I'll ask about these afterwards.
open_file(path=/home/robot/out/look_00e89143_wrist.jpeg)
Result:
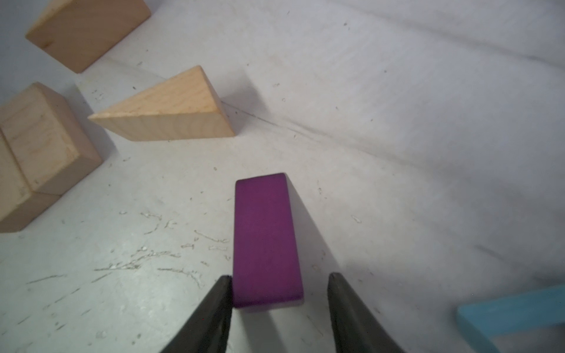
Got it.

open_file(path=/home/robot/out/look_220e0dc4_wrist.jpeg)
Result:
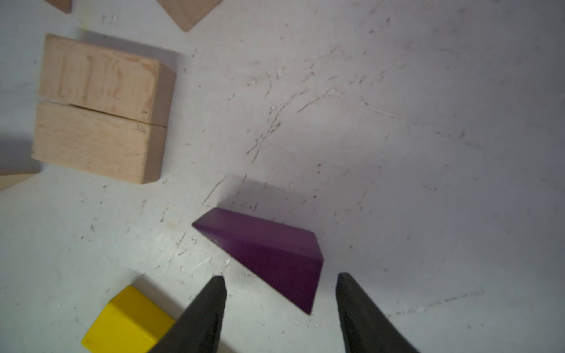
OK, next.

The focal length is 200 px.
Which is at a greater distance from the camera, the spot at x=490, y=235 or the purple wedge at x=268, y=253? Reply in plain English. Ranking the spot at x=490, y=235 and the purple wedge at x=268, y=253 by depth, the farther comes out as the spot at x=490, y=235.
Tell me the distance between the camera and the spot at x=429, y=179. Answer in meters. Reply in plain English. The spot at x=429, y=179 lies at roughly 0.110 meters from the camera.
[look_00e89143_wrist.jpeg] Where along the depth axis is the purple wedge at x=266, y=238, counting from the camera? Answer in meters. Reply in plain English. The camera's distance to the purple wedge at x=266, y=238 comes out to 0.092 meters.
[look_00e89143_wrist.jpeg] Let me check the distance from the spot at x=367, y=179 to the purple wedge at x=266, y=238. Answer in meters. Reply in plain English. The vector from the spot at x=367, y=179 to the purple wedge at x=266, y=238 has a length of 0.066 meters.
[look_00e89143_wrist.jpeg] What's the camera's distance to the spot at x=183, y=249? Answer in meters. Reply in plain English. Along the camera's viewing axis, the spot at x=183, y=249 is 0.110 meters out.
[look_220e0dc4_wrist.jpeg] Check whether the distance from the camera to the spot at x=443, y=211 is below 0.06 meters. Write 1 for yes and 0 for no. 0
